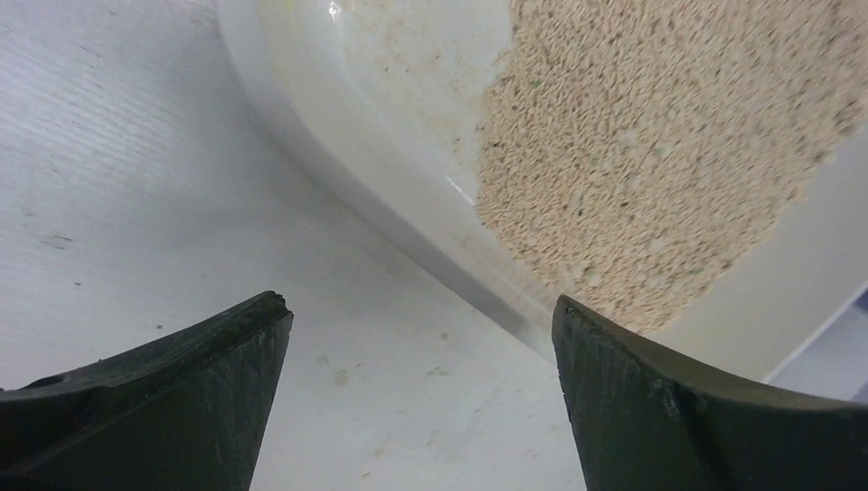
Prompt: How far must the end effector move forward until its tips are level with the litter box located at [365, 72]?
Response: About 9.2 cm.

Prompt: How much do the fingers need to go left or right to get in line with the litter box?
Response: Best guess: 2.3 cm to the left.

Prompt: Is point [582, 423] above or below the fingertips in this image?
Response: Point [582, 423] appears below the fingertips in the image.

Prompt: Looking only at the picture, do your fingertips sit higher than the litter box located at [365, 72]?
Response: No.

